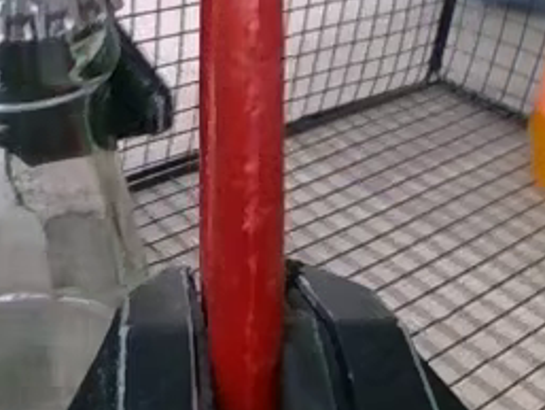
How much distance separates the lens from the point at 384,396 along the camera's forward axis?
68 millimetres

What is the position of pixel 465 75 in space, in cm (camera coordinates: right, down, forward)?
(10.3, -7.1, 47.6)

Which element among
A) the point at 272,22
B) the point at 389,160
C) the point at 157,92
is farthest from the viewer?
the point at 389,160

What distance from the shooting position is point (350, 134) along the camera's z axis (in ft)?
1.386

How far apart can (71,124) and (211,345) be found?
0.174ft

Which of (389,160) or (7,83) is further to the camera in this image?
(389,160)

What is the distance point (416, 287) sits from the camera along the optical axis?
328 millimetres

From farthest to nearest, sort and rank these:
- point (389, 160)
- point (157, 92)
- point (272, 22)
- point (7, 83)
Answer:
point (389, 160) → point (157, 92) → point (7, 83) → point (272, 22)

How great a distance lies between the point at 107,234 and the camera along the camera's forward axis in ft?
0.405

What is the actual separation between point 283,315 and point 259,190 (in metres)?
0.011

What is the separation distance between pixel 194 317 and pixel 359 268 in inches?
10.27

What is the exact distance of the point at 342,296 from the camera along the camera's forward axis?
0.080 meters

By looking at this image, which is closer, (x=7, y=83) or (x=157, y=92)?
(x=7, y=83)

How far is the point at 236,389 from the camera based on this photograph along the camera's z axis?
0.068 metres

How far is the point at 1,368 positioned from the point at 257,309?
0.067 metres

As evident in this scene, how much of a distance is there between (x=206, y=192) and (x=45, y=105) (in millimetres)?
43

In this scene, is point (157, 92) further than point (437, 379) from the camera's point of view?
Yes

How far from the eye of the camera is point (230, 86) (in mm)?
66

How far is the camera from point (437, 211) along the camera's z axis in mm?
372

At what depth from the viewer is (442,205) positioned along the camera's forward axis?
1.236ft

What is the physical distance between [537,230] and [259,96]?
1.055 feet

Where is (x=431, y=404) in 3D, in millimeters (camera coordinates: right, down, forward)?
(12, 16, 69)

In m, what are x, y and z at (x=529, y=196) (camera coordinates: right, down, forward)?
(0.112, -0.004, 0.390)
